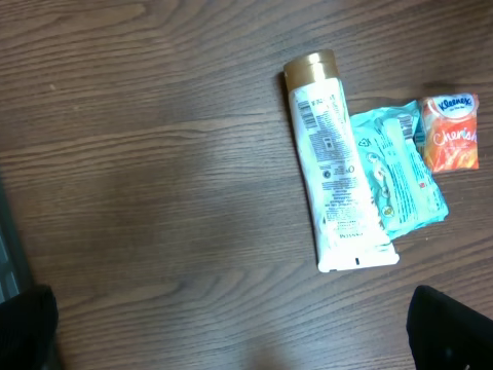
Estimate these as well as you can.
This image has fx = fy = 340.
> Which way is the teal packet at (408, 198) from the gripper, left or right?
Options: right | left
right
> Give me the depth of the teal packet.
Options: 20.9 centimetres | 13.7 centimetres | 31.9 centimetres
31.9 centimetres
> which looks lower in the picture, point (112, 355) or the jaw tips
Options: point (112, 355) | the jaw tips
point (112, 355)
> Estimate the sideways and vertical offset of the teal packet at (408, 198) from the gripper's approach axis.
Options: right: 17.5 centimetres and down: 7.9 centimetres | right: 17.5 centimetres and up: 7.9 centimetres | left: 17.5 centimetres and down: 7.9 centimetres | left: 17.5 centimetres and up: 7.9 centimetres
right: 17.5 centimetres and down: 7.9 centimetres
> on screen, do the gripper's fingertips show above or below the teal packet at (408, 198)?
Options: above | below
below
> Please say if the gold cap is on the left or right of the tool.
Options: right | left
right
